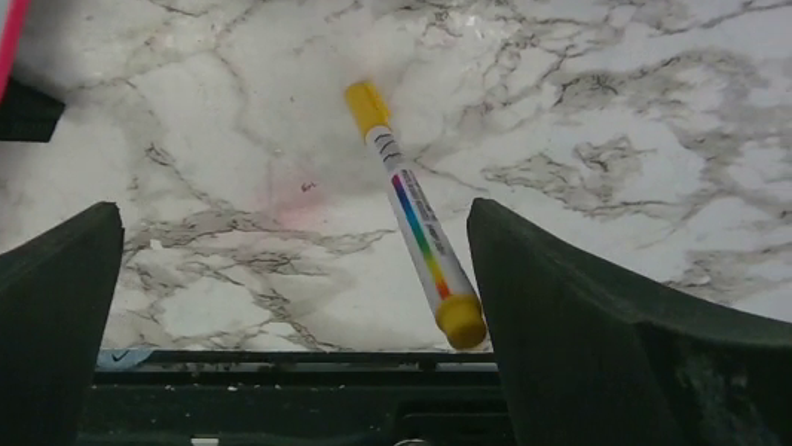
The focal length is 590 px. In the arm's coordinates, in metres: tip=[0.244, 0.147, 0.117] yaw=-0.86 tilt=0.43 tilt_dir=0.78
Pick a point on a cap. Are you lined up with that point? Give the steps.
Cap: at (367, 107)
Where the gripper would land: (313, 74)
Offset right in the picture: about 0.023 m
Offset up in the picture: about -0.009 m
Picture right, in the arm's axes = (cos(yaw), sin(yaw)) = (cos(-0.86), sin(-0.86)) = (0.652, -0.758)
Picture up, in the arm's axes = (-sin(yaw), cos(yaw)) = (0.758, 0.652)
Move = offset right * picture right + offset up * picture up = 0.023 * (0.652, -0.758) + (-0.009) * (0.758, 0.652) = (0.008, -0.023) m
Goal = tip + move = (0.244, 0.147) + (0.008, -0.023) = (0.252, 0.124) m
Distance to move = sqrt(0.008^2 + (-0.023)^2) = 0.024 m
Lined up (within 0.02 m)? 0.024 >= 0.02, so no
